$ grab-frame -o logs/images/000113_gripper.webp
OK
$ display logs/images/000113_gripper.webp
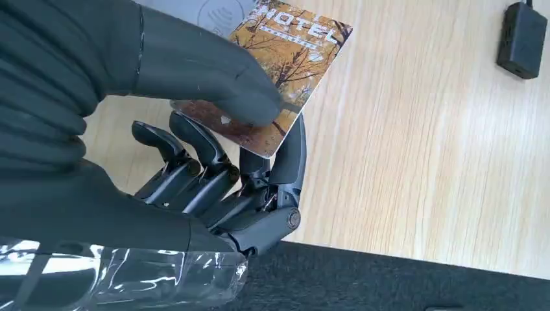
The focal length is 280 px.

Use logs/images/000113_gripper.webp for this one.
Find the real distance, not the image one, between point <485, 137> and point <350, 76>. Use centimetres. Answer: About 18.0 centimeters.
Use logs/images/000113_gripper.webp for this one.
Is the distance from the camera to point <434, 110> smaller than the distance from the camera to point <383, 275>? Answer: Yes.
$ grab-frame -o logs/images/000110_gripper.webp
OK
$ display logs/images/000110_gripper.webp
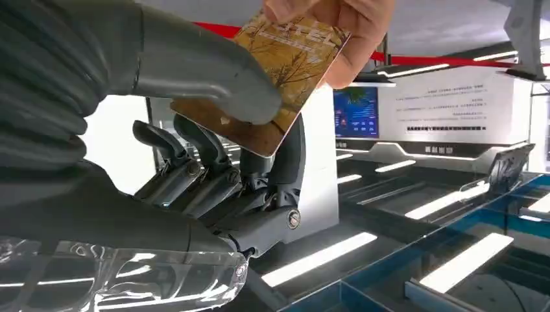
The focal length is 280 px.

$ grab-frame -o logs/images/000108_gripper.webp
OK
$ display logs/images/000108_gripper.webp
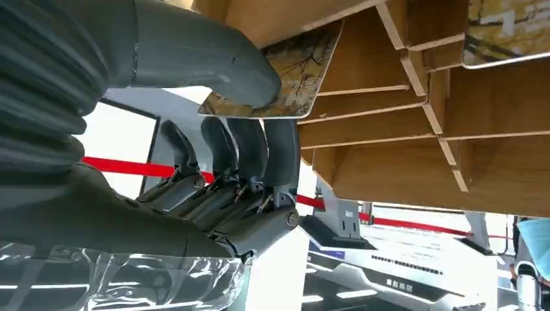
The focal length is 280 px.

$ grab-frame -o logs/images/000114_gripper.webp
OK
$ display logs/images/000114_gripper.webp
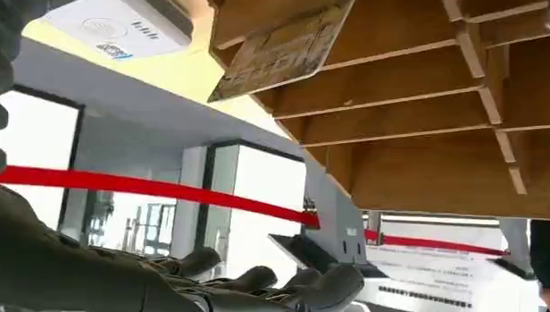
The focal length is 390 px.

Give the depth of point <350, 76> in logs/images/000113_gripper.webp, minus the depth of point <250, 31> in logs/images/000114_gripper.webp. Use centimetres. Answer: 8.4 centimeters.
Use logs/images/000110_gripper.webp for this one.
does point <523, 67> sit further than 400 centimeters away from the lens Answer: No.
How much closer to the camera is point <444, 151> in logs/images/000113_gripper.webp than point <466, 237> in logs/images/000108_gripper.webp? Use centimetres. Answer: 243.9 centimeters.
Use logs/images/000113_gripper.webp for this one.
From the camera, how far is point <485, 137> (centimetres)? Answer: About 30.6 centimeters.
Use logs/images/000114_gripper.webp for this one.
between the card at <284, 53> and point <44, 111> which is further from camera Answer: Point <44, 111>.
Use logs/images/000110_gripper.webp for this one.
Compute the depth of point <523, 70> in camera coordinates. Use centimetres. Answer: About 223.7 centimeters.
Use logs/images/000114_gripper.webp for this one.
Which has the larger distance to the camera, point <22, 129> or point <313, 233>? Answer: Point <22, 129>.
